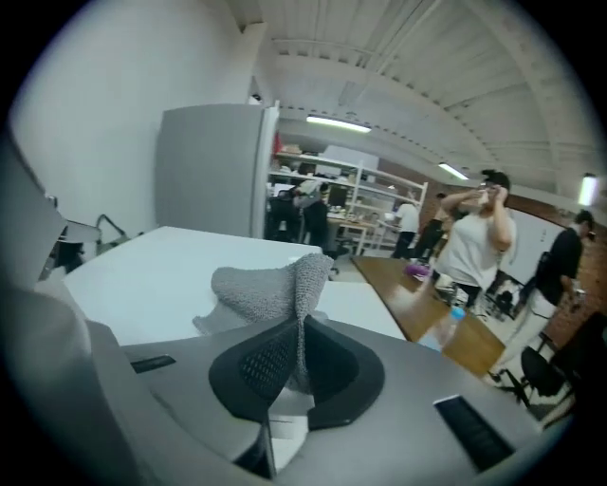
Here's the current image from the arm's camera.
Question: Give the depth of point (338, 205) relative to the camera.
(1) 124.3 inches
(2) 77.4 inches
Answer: (1) 124.3 inches

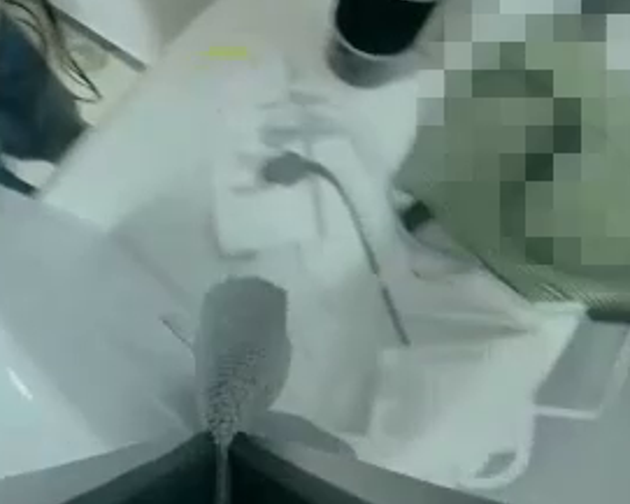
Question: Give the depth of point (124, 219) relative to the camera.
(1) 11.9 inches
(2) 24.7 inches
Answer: (1) 11.9 inches

